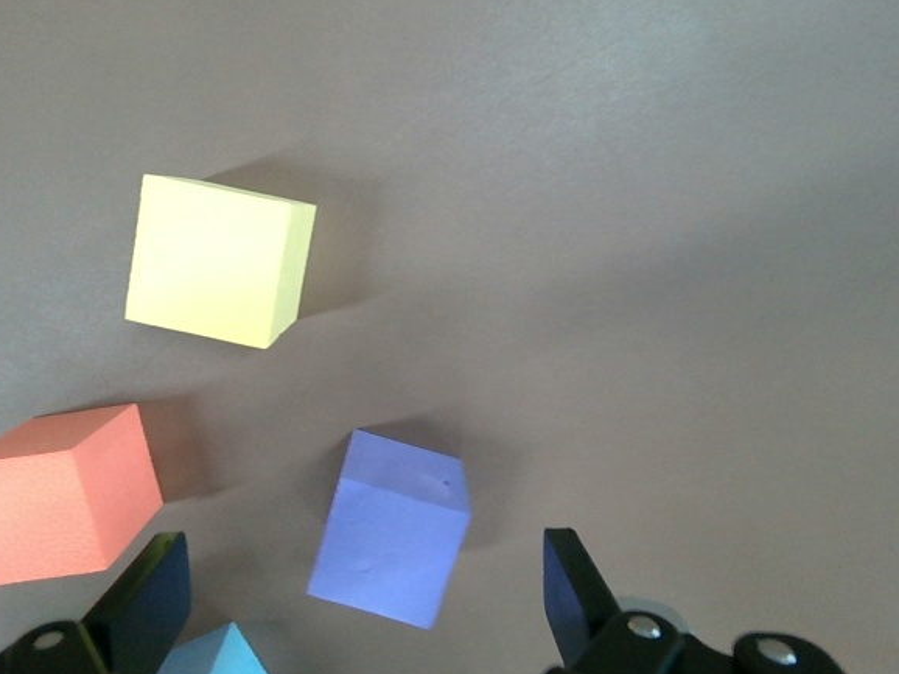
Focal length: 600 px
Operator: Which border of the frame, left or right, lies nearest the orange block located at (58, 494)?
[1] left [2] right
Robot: [1]
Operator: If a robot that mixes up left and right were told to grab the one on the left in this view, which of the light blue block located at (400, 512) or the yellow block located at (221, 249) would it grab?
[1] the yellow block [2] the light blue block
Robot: [2]
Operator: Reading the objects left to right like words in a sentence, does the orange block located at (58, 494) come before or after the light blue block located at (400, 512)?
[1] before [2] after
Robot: [1]
